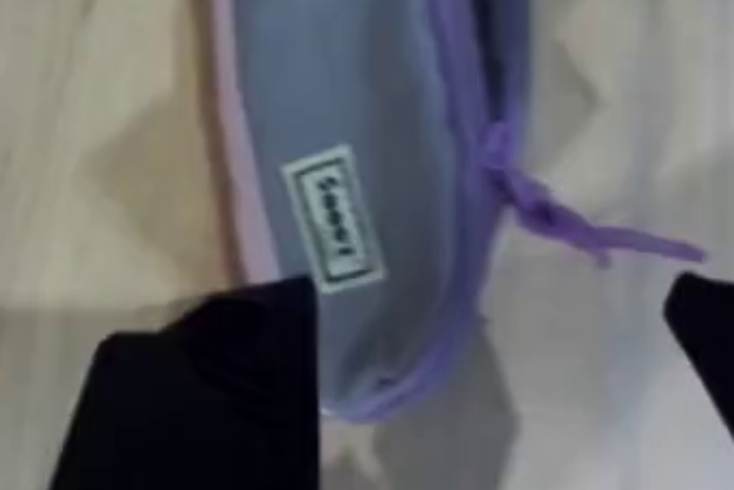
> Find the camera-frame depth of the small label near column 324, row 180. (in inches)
8.6 in
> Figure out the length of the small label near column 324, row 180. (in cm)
3.8 cm
